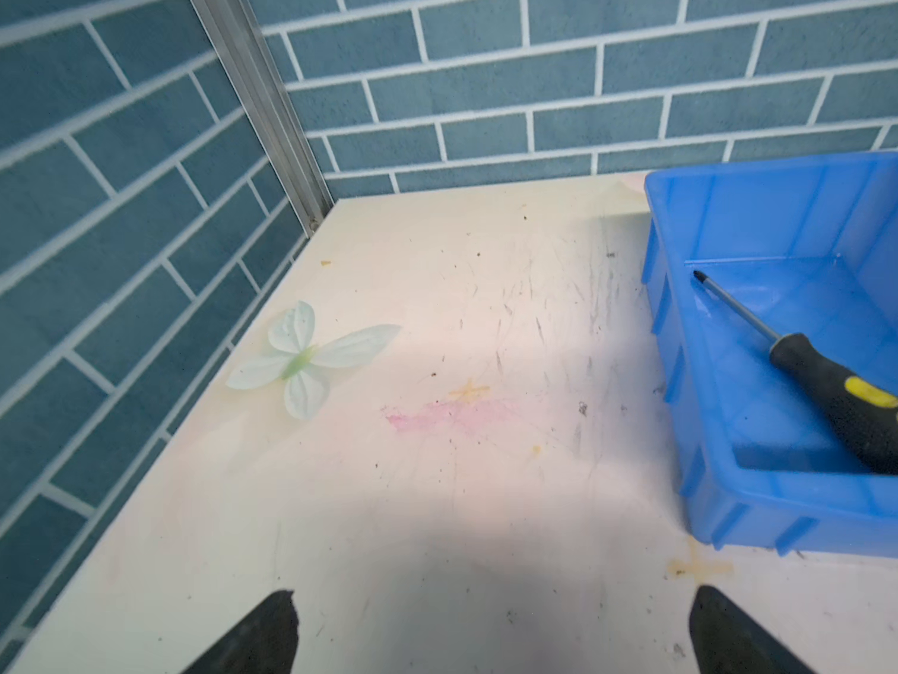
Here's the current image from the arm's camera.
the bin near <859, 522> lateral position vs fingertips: right: 4 inches
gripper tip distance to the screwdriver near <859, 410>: 7 inches
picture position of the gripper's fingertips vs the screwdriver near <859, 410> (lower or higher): lower
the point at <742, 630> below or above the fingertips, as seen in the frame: below
